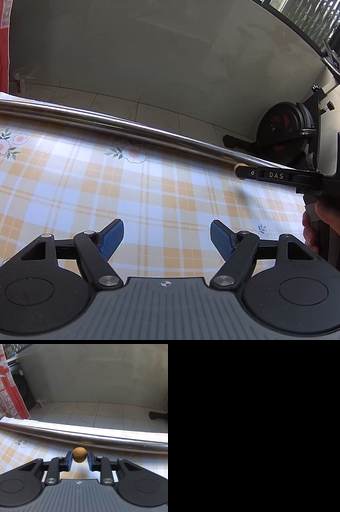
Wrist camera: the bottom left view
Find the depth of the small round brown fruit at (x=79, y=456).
Around 4.9 in.
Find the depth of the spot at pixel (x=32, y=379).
Around 47.5 in.
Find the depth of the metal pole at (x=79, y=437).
Around 8.0 in.
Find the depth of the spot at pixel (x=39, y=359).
Around 38.0 in.
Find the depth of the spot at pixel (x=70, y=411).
Around 47.1 in.
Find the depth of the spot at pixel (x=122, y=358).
Around 30.0 in.
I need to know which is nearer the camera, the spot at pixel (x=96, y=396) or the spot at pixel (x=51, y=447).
The spot at pixel (x=51, y=447), I think.
